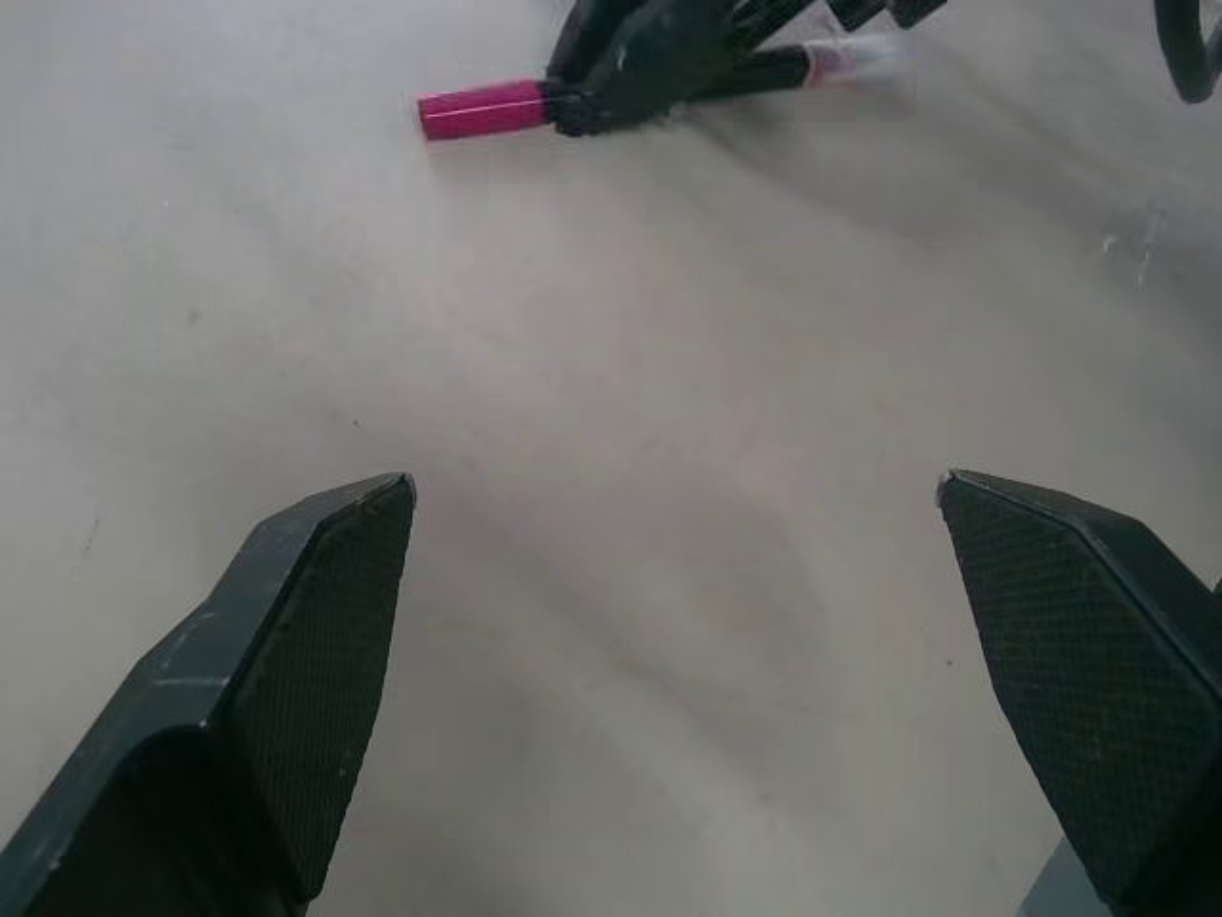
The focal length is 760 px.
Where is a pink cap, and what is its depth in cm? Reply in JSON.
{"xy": [484, 111], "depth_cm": 18.2}
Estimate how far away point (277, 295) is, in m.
0.155
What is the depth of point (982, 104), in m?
0.218
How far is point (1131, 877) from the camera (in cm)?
6.4
